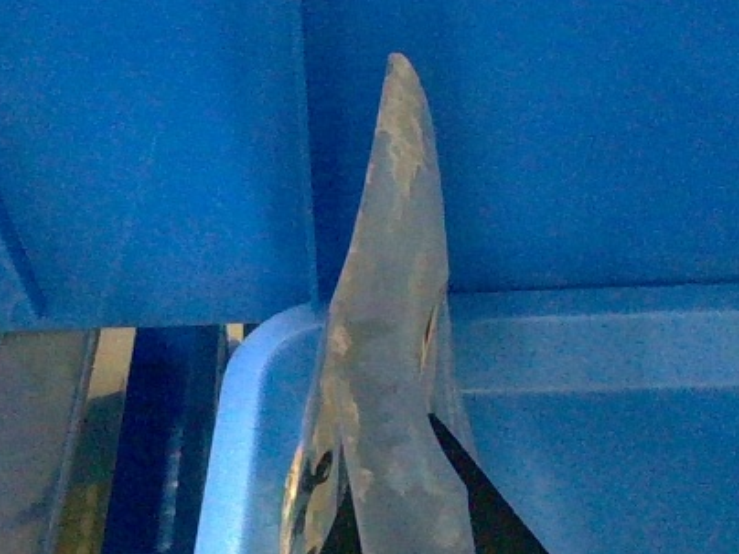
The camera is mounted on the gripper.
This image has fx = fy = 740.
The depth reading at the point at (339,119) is twenty-one centimetres.
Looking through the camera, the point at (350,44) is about nineteen centimetres away.
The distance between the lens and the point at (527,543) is seven centimetres.
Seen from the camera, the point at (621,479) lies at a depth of twenty-four centimetres.
